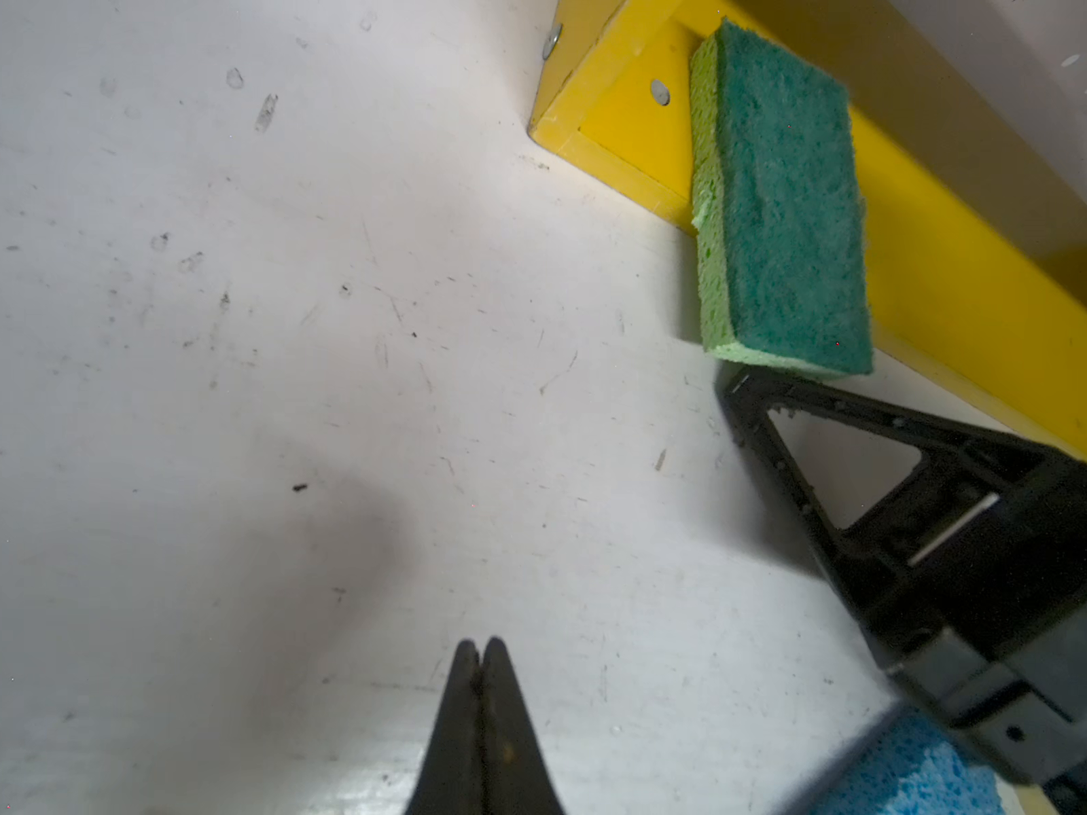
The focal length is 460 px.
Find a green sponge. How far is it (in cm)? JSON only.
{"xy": [776, 193], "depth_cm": 16.3}
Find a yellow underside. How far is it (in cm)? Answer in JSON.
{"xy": [976, 318], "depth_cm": 24.2}
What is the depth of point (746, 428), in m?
0.17
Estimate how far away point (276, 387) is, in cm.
11.6
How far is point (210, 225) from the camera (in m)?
0.12
